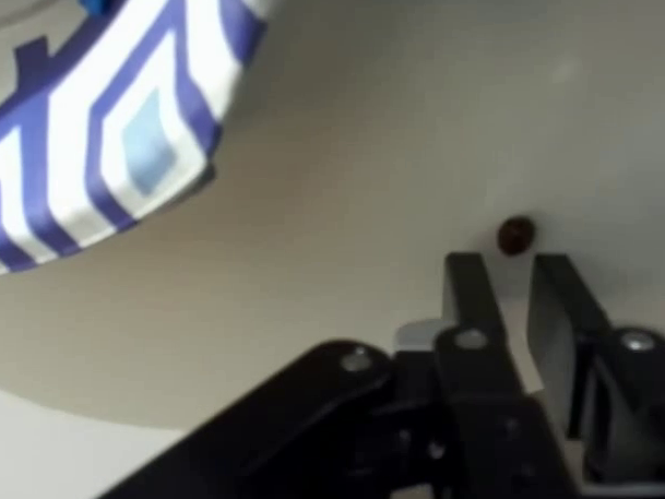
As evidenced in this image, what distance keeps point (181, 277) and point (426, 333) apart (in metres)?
0.060

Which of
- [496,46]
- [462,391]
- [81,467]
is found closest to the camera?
[462,391]

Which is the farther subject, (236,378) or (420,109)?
(236,378)

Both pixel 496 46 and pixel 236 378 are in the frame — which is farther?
pixel 236 378

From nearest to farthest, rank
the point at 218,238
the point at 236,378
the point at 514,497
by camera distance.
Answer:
the point at 514,497 < the point at 218,238 < the point at 236,378

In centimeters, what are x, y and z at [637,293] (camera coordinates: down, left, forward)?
(1.0, -7.0, 18.1)

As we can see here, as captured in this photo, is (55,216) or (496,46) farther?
(496,46)

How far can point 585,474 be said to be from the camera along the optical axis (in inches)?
5.19

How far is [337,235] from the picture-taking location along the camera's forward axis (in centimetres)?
17.1

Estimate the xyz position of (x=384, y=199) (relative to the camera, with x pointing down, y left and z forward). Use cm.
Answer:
(-1.0, -1.1, 16.5)

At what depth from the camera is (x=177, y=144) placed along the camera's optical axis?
0.112 m

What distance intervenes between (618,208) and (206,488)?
0.109m

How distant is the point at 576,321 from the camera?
138 mm

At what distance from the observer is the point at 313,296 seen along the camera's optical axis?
183 mm

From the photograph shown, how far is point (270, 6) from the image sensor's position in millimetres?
100

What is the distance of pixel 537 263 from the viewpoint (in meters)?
0.164

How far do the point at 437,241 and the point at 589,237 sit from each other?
1.29 inches

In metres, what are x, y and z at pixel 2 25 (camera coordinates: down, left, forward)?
(-0.038, 0.055, 0.136)

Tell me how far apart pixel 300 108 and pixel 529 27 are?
0.044 meters

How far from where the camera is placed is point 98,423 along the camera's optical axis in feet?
0.702

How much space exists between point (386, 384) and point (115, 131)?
0.178ft

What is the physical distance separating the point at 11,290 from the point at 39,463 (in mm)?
67

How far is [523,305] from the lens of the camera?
0.184 meters
